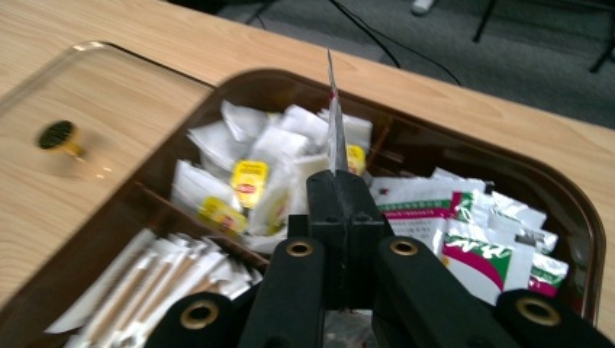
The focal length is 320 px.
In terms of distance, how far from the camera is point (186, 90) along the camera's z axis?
0.323 metres

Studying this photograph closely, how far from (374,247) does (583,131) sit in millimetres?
291

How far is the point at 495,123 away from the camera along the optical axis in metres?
0.276

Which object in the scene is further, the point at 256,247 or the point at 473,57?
the point at 473,57

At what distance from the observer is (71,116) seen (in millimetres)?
317

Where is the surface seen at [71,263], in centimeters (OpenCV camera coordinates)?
(-13.5, 5.1, 17.9)

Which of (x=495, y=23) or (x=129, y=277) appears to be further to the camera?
(x=495, y=23)

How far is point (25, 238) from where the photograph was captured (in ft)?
0.821

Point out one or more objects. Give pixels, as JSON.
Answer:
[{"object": "thin silvery packet", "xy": [334, 123]}]

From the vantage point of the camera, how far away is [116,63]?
1.166ft

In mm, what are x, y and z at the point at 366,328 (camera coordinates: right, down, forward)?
(28, 74, 149)

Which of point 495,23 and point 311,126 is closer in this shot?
point 311,126

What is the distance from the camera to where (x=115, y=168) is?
279 millimetres

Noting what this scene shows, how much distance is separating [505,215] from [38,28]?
556mm

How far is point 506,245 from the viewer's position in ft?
0.551

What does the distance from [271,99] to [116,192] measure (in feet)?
0.423

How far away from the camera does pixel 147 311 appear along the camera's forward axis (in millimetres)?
180

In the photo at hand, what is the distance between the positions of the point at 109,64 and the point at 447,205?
1.239 ft
